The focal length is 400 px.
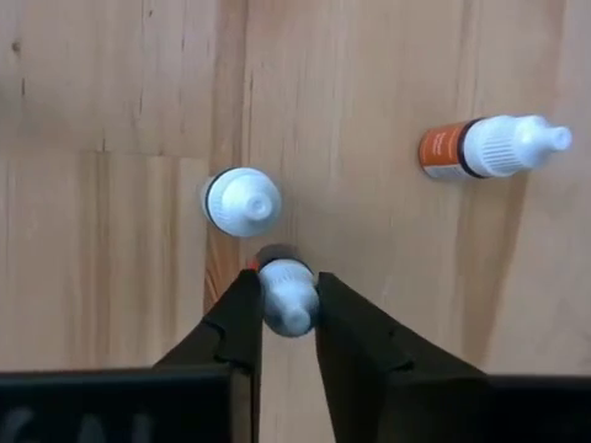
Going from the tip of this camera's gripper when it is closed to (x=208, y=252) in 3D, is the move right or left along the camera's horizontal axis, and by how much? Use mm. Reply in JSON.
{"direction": "left", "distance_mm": 31}

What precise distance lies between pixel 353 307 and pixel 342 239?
6.2cm

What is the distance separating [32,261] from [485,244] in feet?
0.539

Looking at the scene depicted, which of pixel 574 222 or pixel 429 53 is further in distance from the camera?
pixel 574 222

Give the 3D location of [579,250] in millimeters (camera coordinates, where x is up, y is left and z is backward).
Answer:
(-12, -120, -178)

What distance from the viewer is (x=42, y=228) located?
118mm

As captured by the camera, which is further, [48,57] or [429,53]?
[429,53]

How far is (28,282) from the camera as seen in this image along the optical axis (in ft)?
0.386

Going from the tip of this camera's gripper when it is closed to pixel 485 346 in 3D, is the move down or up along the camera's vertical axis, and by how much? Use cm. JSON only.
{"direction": "down", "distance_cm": 3.1}

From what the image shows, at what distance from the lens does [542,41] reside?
0.164 m

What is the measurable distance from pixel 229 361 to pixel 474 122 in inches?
4.20

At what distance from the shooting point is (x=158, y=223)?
0.419 ft

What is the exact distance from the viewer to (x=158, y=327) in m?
0.130

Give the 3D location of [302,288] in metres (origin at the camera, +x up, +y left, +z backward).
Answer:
(-0.017, -0.001, -0.099)

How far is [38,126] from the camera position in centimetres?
11.5

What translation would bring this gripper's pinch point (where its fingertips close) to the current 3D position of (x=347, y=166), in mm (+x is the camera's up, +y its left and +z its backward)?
(40, -17, -35)

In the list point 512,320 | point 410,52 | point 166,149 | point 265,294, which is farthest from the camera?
point 512,320

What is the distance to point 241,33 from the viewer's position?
13.1 centimetres

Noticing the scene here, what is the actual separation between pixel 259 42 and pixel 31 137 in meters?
0.078

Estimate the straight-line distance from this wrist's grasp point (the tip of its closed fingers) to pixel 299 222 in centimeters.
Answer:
3.8

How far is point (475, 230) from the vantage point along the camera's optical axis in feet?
0.534

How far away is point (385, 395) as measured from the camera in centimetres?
6.2

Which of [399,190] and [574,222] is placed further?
[574,222]

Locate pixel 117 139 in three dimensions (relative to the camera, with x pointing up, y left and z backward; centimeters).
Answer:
(2.6, 5.6, -12.2)

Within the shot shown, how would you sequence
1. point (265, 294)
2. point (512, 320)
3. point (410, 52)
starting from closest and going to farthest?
point (265, 294) → point (410, 52) → point (512, 320)

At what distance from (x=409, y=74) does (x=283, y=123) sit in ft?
0.167

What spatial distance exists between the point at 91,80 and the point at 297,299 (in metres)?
0.092
